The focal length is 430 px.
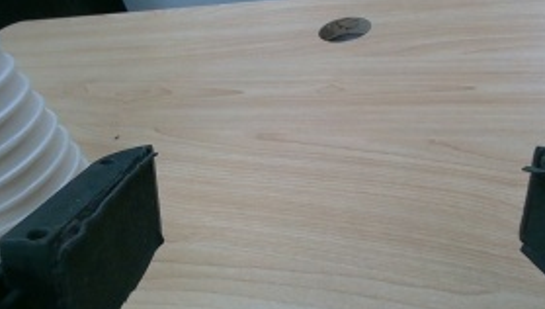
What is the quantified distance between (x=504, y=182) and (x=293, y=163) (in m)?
0.121

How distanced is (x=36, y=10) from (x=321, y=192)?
1555 mm

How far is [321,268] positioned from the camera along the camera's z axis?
0.678 ft

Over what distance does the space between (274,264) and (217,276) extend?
0.097 feet

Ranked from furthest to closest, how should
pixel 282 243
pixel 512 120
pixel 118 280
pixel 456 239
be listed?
1. pixel 512 120
2. pixel 282 243
3. pixel 456 239
4. pixel 118 280

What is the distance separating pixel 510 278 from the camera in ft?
0.582

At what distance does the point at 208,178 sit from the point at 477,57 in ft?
0.704

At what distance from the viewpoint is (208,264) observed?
0.227 m

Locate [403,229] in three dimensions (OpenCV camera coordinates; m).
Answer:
(0.066, 0.038, 0.211)

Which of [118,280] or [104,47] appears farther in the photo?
[104,47]

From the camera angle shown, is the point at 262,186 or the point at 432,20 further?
the point at 432,20

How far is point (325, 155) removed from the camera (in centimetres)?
26.7

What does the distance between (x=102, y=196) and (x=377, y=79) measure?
270 mm

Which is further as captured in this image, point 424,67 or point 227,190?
point 424,67

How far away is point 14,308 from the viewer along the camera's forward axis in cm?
6.3

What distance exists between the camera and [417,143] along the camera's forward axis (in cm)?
25.3

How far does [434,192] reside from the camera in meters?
0.222

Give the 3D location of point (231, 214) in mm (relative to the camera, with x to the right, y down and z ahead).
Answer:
(-23, 34, 250)

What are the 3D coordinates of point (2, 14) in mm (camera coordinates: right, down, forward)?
(-928, -485, 1506)

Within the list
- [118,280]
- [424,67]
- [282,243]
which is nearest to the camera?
[118,280]

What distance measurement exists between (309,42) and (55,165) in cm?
23.4

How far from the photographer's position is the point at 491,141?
0.238 m

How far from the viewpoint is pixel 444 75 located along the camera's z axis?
0.976 feet
